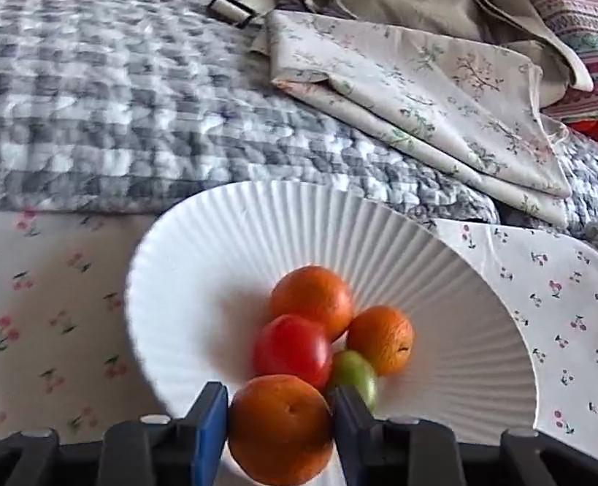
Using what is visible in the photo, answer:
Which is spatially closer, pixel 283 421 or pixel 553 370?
pixel 283 421

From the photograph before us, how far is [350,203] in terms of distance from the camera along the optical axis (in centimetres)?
34.6

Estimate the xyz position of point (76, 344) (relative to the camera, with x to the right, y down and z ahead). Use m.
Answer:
(-0.106, 0.048, 0.240)

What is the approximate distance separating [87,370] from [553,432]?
274 millimetres

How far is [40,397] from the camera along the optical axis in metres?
0.213

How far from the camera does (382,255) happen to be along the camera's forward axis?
0.335 metres

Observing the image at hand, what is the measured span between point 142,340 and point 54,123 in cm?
16.5

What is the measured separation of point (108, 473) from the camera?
7.8 cm

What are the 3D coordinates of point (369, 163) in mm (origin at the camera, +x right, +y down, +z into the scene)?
(53, -60, 403)

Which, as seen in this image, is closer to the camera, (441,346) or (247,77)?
(441,346)

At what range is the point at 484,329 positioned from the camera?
0.995 ft

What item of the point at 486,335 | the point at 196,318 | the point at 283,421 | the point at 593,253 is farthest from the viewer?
the point at 593,253

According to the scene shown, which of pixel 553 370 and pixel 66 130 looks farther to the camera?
pixel 553 370

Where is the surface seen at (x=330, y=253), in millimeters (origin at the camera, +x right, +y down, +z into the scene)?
(19, 6, 329)

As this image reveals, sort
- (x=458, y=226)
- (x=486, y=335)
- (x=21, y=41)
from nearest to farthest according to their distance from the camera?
(x=486, y=335)
(x=21, y=41)
(x=458, y=226)

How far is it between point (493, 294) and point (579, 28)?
0.483 m

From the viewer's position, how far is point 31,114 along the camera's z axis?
0.294 meters

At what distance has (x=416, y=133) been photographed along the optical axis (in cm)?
43.2

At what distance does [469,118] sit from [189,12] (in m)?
0.307

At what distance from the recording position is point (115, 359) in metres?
0.242

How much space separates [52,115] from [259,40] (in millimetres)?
236

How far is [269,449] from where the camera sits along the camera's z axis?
5.06 inches

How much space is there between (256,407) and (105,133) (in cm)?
23.7
